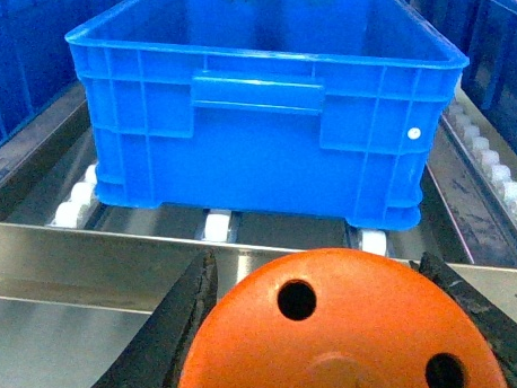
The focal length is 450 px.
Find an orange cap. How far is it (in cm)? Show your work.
Position in the image: (333, 334)
Endpoints: (198, 335), (481, 335)
Span in pixels = 481 - 198 = 283 px
Real span ≈ 4.2 cm
Depth = focal length · real span / span in pixels = 450 · 4.2 / 283 = 6.7 cm
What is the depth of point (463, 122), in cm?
66.9
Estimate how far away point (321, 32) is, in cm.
76.2
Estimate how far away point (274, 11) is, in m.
0.76
